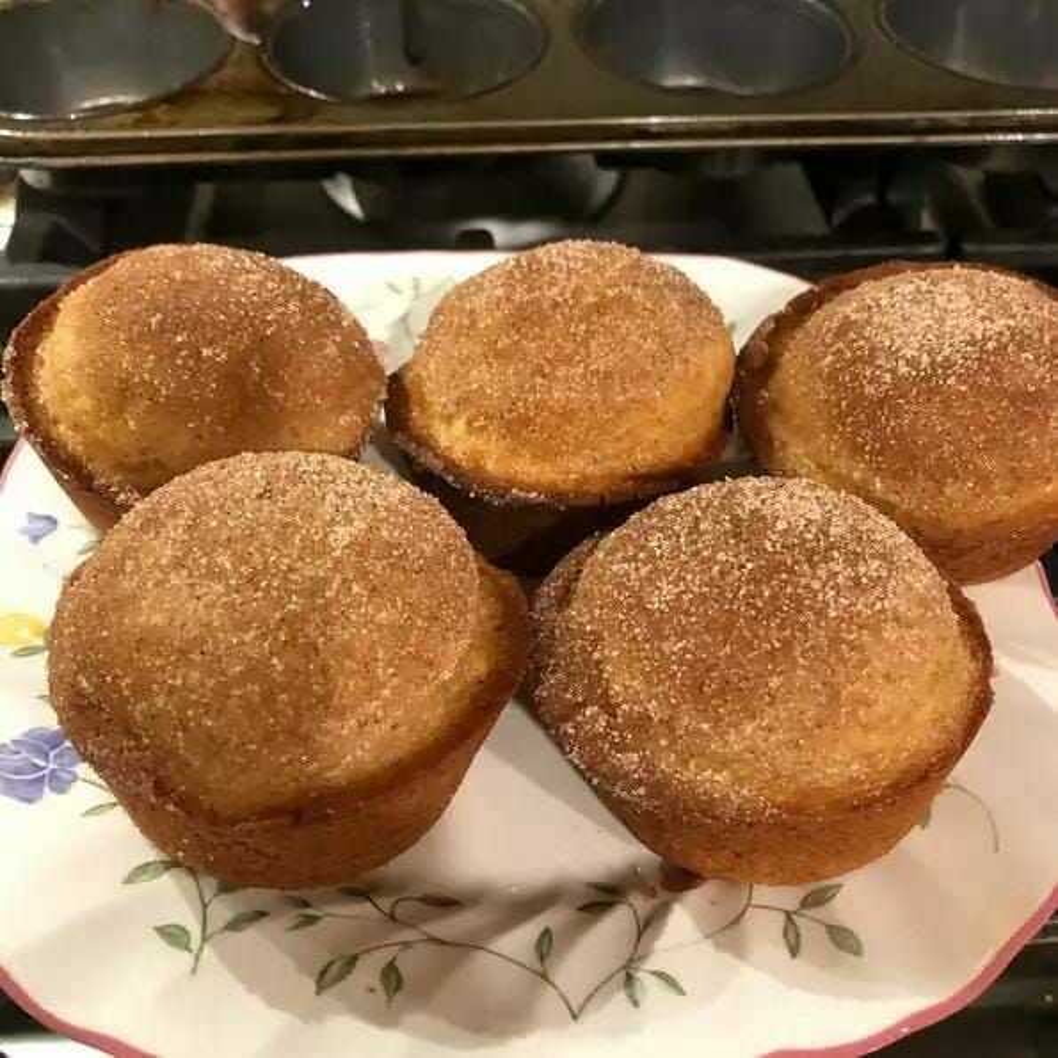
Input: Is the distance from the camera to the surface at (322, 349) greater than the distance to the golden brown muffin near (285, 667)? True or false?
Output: True
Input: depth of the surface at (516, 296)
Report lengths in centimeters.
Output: 35 centimeters
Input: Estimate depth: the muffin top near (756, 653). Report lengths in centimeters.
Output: 29 centimeters
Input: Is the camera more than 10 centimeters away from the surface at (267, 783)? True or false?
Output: True
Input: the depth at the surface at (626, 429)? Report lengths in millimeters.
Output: 347 millimeters
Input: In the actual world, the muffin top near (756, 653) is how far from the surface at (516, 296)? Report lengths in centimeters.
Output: 9 centimeters
